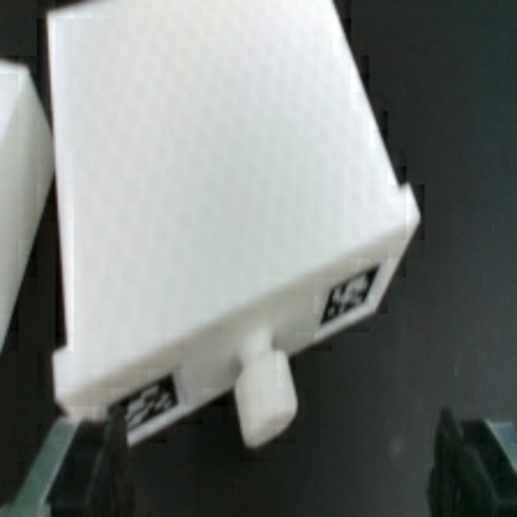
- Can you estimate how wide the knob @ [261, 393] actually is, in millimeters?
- Approximately 20 mm.
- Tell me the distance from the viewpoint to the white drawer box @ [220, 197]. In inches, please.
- Approximately 4.6 in.
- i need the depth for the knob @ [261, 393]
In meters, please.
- Approximately 0.118 m.
